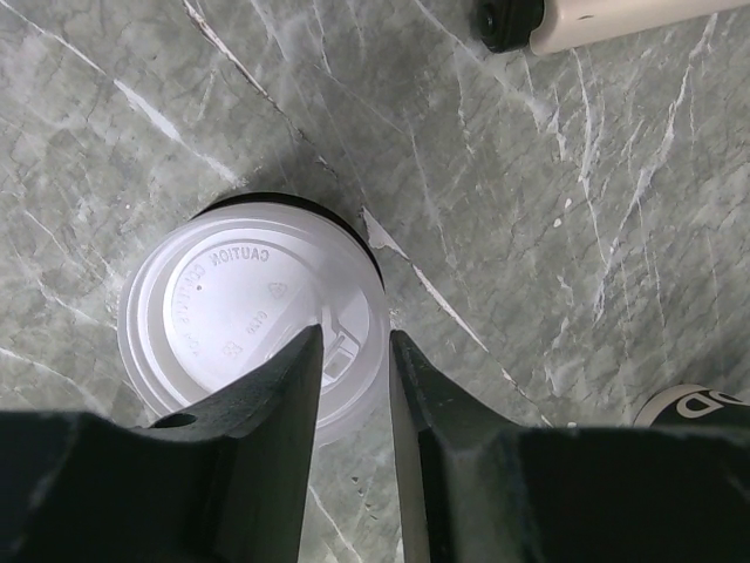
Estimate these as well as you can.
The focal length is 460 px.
Q: What distance lies between the white lid and the tips of the gripper? Use centimeters. No need to be exact.
A: approx. 4 cm
